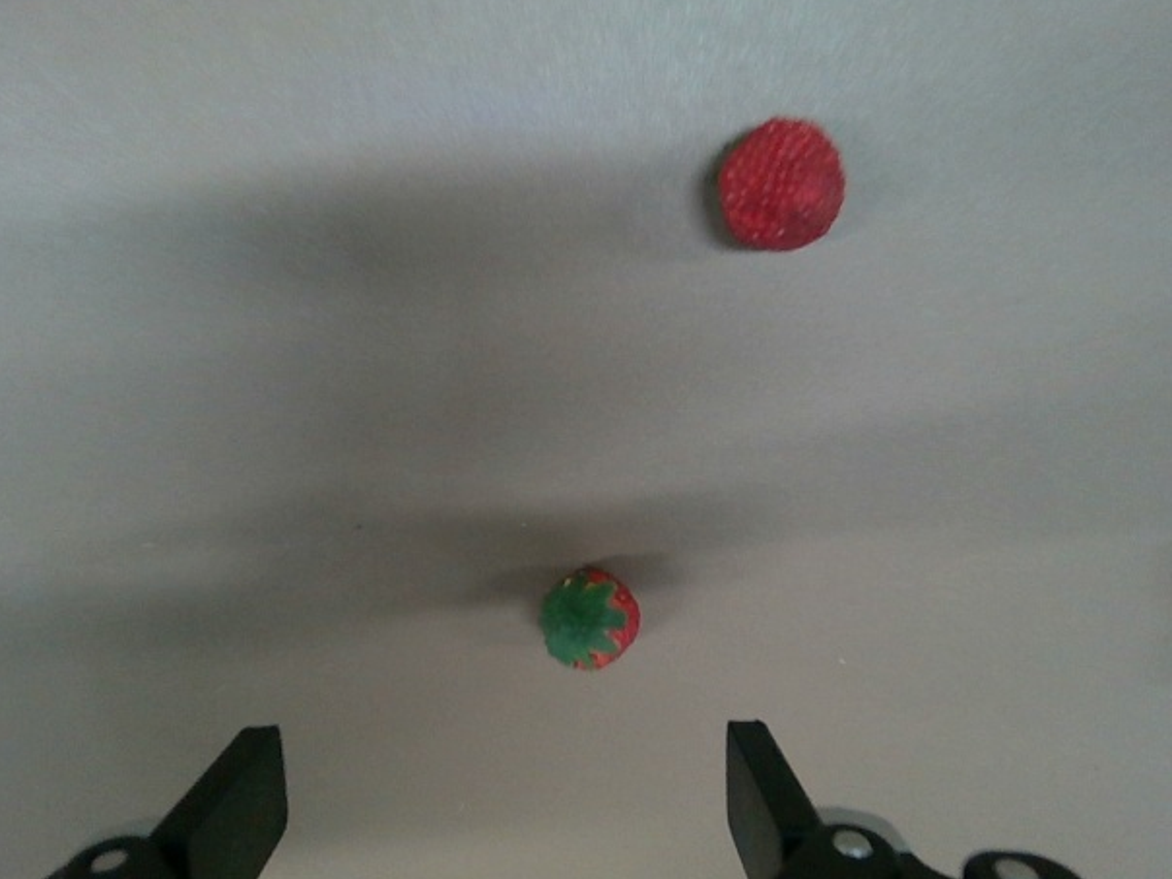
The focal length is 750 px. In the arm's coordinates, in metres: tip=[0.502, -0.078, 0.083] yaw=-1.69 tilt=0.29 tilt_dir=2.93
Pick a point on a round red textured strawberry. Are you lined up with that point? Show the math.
Round red textured strawberry: pixel (592, 616)
Spot straight below the gripper: (526, 540)
Error right in the picture ≈ 0.021 m
Error up in the picture ≈ -0.017 m
Picture right, in the arm's axes = (cos(yaw), sin(yaw)) = (cos(-1.69), sin(-1.69)) = (-0.119, -0.993)
Picture up, in the arm's axes = (-sin(yaw), cos(yaw)) = (0.993, -0.119)
Move = error right × picture right + error up × picture up = 0.021 × (-0.119, -0.993) + (-0.017) × (0.993, -0.119) = (-0.019, -0.019) m
New position = tip + move = (0.502, -0.078) + (-0.019, -0.019) = (0.483, -0.097) m
Distance to move = √((-0.019)² + (-0.019)²) = 0.027 m
Lined up (within 0.02 m)? 0.027 ≥ 0.02, so no
